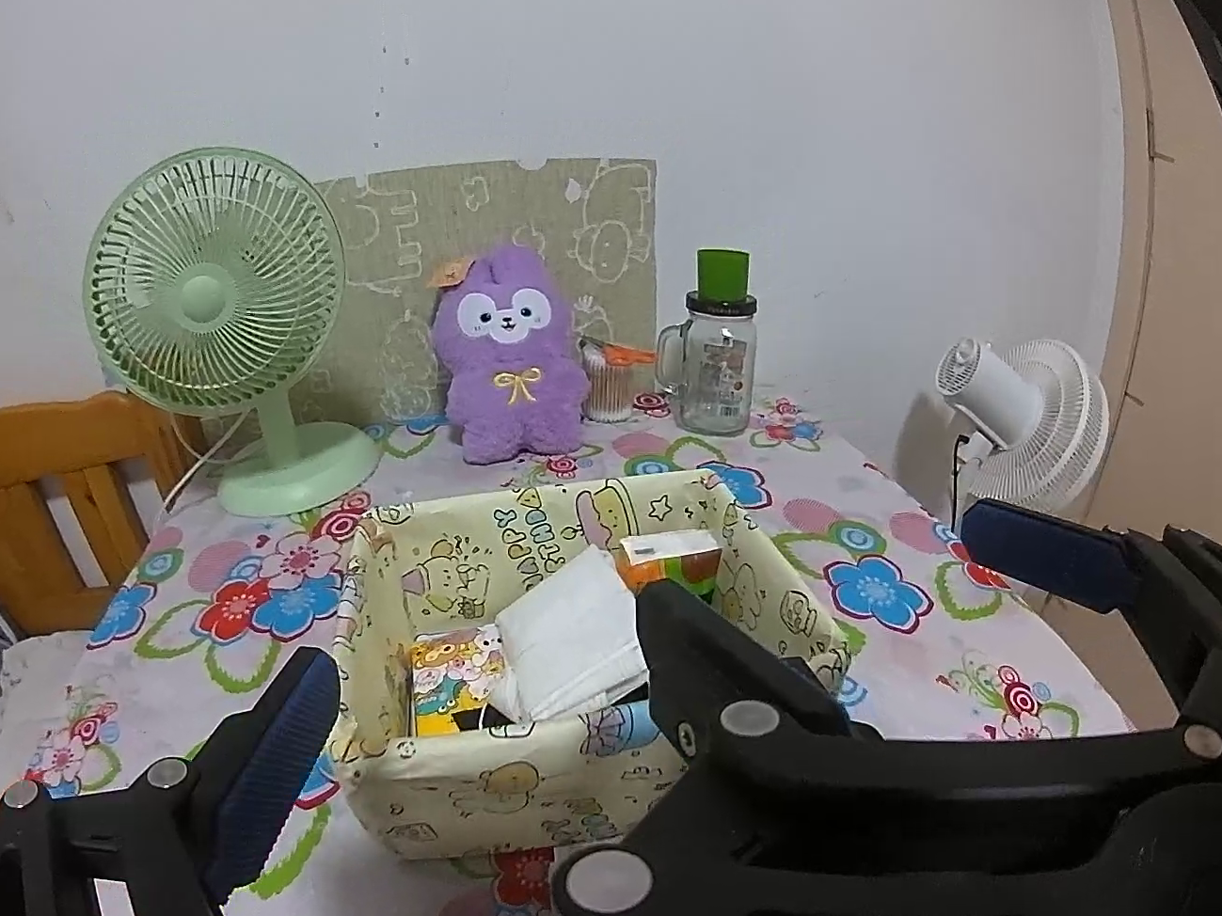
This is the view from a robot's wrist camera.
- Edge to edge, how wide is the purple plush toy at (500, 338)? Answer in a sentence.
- In reality, the purple plush toy at (500, 338) is 4.7 inches wide.
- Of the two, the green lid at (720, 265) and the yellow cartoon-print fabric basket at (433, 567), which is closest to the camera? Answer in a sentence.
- The nearer to the camera, of the green lid at (720, 265) and the yellow cartoon-print fabric basket at (433, 567), is the yellow cartoon-print fabric basket.
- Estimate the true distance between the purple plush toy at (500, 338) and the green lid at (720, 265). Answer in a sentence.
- The purple plush toy at (500, 338) and the green lid at (720, 265) are 8.7 inches apart.
